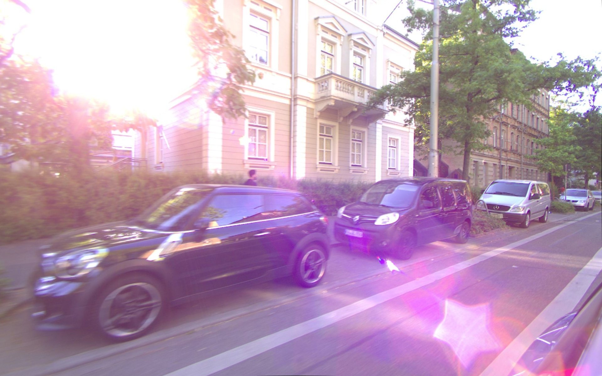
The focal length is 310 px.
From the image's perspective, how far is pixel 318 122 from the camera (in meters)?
14.0

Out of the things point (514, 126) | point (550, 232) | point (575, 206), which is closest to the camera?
point (550, 232)

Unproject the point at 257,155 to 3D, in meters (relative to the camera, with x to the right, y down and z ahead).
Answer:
(-1.56, -1.11, 12.48)

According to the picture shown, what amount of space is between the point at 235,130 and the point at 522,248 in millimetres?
9444

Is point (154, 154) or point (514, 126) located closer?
point (154, 154)

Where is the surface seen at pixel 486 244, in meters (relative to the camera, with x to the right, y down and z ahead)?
(5.25, 1.61, 8.64)

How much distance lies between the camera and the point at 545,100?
4132 centimetres

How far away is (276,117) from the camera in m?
12.7

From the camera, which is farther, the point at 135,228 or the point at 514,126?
the point at 514,126

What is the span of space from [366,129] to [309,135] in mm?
4068

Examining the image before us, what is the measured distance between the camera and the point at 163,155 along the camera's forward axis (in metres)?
14.7

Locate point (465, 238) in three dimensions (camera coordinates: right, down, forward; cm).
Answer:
(470, 145, 866)

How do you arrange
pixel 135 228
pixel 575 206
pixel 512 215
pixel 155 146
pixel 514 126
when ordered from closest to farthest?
1. pixel 135 228
2. pixel 512 215
3. pixel 155 146
4. pixel 575 206
5. pixel 514 126

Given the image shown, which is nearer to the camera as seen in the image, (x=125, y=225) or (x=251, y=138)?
(x=125, y=225)

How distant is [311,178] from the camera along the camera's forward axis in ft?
44.8

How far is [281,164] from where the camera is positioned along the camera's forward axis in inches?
509

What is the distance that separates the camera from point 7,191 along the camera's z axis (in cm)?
626

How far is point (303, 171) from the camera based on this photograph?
13.3 meters

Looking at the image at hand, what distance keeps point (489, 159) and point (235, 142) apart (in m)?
25.7

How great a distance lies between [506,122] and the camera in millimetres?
30816

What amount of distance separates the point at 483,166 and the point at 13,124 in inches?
1210

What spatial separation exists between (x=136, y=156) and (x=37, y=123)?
7149 millimetres

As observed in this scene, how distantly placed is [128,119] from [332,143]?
884cm
